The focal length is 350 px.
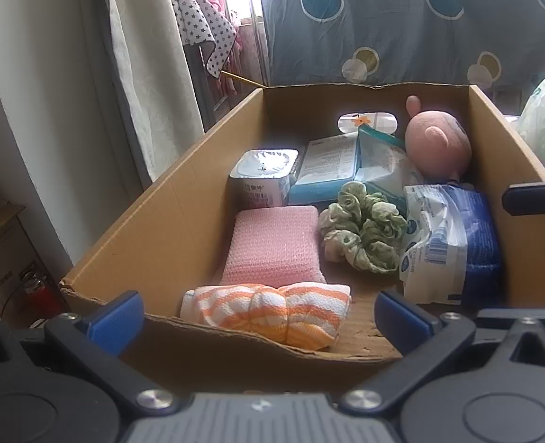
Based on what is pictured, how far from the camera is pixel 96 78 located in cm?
70.9

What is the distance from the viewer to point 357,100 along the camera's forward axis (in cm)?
43.4

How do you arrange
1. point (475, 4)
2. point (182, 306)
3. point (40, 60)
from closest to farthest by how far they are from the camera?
point (182, 306) → point (40, 60) → point (475, 4)

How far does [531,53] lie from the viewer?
3.623 feet

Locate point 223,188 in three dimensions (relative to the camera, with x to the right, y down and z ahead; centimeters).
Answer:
(-4.5, -3.0, 32.3)

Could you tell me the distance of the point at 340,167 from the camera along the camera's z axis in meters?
0.346

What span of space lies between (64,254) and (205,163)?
60.9 centimetres

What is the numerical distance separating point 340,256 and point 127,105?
61.7 centimetres

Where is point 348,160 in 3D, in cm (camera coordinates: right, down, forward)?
(7.8, -6.2, 35.3)

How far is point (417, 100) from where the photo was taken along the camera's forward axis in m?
0.381

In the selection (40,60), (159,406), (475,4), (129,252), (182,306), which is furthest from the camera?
(475,4)

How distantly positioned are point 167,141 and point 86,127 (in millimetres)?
220

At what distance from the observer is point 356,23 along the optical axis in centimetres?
137.3

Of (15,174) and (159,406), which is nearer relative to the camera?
(159,406)

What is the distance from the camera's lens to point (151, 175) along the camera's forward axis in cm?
80.2

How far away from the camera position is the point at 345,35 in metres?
1.424

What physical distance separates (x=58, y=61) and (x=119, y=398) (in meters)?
0.819

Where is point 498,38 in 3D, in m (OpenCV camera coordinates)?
(0.981, -0.782, 1.141)

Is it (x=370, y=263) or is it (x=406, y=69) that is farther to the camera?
(x=406, y=69)

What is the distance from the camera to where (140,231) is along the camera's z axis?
8.37 inches

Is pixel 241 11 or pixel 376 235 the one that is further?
pixel 241 11

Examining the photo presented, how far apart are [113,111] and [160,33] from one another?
8.90 inches

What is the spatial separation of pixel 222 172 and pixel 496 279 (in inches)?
9.82
